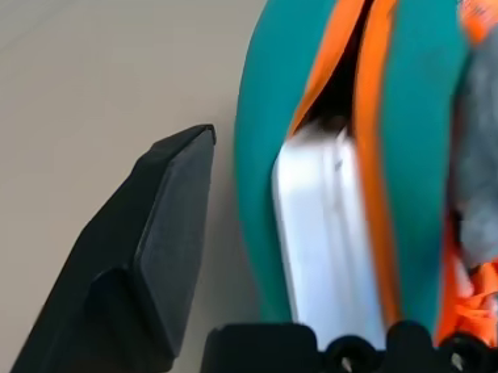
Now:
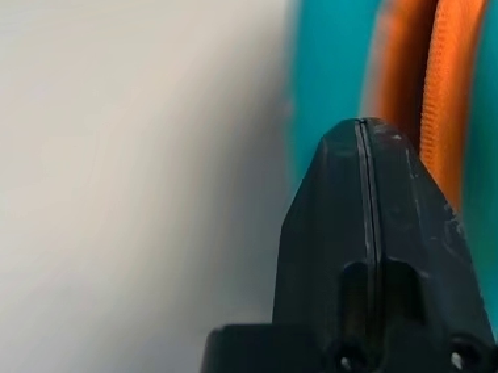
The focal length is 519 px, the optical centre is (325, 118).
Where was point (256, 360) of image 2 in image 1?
on the gripper
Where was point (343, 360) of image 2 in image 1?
on the gripper
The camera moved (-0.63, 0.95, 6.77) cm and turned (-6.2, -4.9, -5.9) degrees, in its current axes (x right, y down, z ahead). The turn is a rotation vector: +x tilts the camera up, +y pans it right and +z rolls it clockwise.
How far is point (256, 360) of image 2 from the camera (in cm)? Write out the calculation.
Match in image 1: it moves with the camera, so can't triangulate
Depth by eye ≈ 6.1 cm
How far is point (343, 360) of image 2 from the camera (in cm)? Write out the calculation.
Match in image 1: it moves with the camera, so can't triangulate
Depth by eye ≈ 6.4 cm
